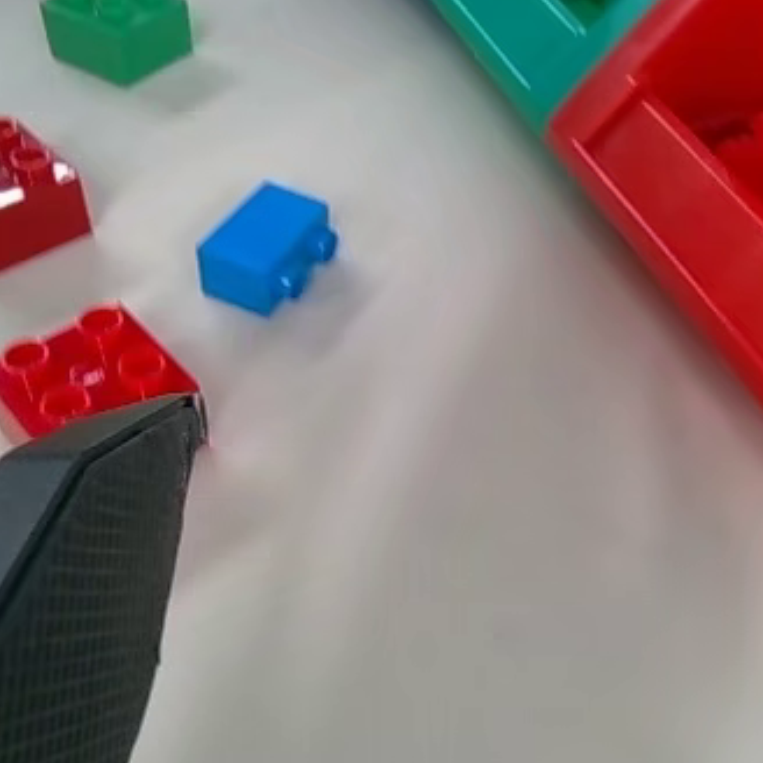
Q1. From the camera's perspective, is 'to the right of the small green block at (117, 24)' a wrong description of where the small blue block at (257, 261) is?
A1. No.

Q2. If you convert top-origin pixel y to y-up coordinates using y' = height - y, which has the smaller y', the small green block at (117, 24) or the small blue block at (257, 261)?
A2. The small blue block.

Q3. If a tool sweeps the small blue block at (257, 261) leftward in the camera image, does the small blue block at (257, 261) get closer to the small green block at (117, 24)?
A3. Yes.

